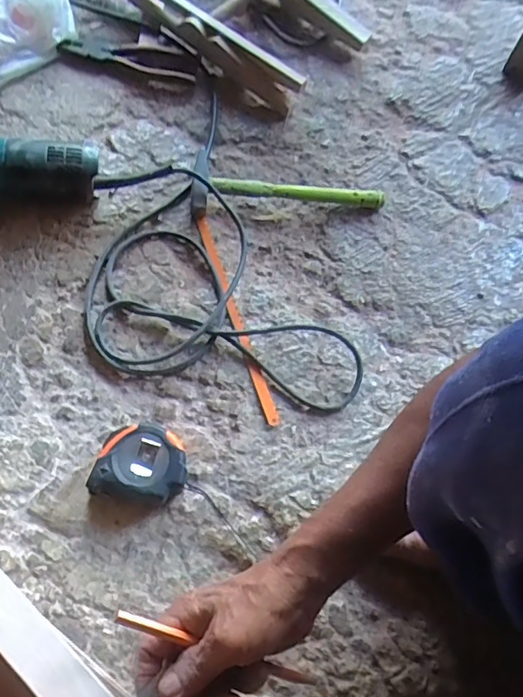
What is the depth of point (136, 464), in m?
0.483
